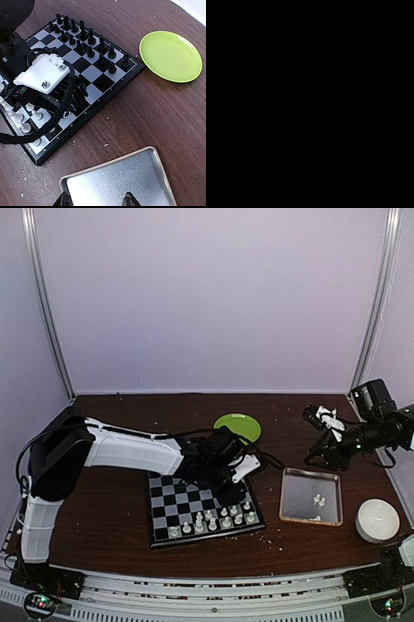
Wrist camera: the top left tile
The sideways and vertical offset from the gripper's axis to the black chessmen near (83,34) is 25 mm left and 114 mm up.
The approach-axis offset between the TCP and the black chessmen near (83,34) is 325 mm.
